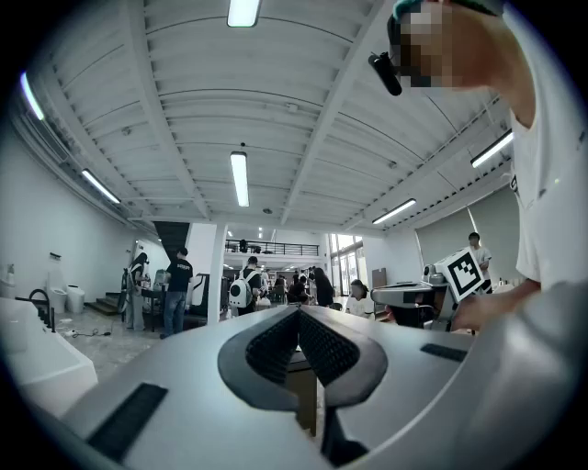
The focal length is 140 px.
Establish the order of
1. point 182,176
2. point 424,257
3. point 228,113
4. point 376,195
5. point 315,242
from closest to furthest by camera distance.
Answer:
point 228,113 → point 182,176 → point 376,195 → point 424,257 → point 315,242

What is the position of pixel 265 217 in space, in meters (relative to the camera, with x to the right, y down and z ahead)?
(-0.779, -0.497, 3.528)

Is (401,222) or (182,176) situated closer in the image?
(182,176)

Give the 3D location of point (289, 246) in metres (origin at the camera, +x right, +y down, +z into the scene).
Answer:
(-0.241, 0.403, 5.380)

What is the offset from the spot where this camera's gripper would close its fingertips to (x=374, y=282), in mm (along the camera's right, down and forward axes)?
(2870, 1647, 4466)

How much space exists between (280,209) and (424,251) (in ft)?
14.16

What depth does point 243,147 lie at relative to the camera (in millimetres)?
1594

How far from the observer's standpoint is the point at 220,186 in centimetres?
234.8

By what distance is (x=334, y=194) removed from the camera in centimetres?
266.4

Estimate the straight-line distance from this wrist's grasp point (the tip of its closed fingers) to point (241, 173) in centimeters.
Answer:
191.8

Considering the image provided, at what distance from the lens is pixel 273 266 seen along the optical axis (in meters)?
5.38

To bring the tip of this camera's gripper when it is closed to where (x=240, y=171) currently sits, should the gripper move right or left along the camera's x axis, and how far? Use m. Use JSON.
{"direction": "left", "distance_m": 0.725}

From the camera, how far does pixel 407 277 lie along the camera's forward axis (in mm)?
3542

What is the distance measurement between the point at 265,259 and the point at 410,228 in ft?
16.65

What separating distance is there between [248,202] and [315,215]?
178.9cm

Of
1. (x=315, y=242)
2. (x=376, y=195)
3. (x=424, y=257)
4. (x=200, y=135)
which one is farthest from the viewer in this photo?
(x=315, y=242)

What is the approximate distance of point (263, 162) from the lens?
6.124ft

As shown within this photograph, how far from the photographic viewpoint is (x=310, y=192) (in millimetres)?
2624

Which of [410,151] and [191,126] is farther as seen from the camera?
[410,151]

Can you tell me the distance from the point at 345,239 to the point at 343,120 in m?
5.17

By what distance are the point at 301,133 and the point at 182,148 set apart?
167.2 cm

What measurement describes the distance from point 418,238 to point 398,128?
3.64 meters

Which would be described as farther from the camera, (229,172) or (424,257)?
(424,257)

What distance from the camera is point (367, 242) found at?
5.14m

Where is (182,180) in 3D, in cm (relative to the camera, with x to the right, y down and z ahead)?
(-182.3, -89.9, 177.3)

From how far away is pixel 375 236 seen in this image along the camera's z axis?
14.329ft

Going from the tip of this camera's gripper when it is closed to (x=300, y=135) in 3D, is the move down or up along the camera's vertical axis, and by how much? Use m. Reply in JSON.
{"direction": "up", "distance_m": 1.287}
